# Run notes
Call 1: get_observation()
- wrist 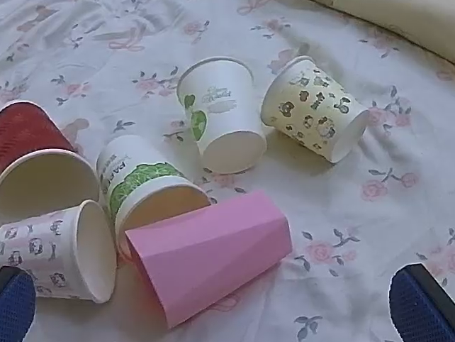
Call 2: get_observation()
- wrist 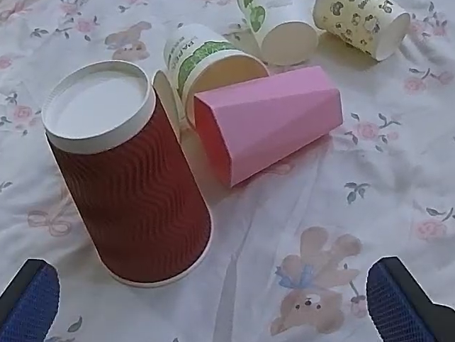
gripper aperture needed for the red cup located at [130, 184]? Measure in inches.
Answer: 2.6 in
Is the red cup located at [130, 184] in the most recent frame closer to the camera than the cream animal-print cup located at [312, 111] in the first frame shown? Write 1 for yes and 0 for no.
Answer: 1
